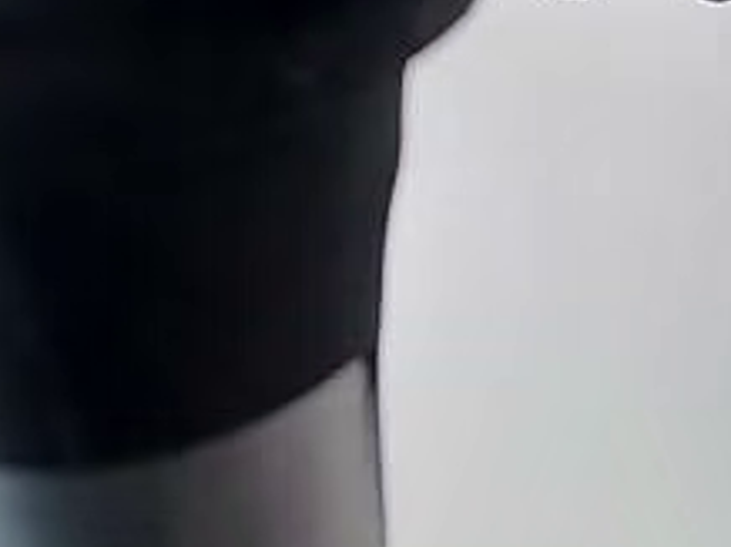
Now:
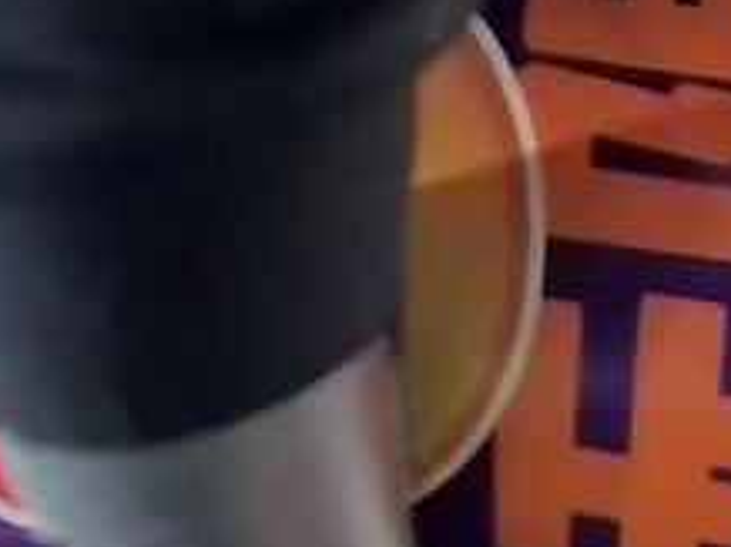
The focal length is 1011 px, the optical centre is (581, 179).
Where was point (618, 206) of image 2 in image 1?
out of view
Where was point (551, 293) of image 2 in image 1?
out of view
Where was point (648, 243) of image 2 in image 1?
out of view
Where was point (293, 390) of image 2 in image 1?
on the gripper
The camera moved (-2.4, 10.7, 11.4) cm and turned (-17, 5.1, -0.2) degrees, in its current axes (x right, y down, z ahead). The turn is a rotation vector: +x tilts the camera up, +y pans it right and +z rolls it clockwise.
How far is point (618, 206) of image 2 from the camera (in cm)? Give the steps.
In image 1: out of view, so can't triangulate
Depth by eye ≈ 8.5 cm
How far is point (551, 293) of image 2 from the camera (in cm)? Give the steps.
In image 1: out of view, so can't triangulate
Depth by eye ≈ 8.5 cm
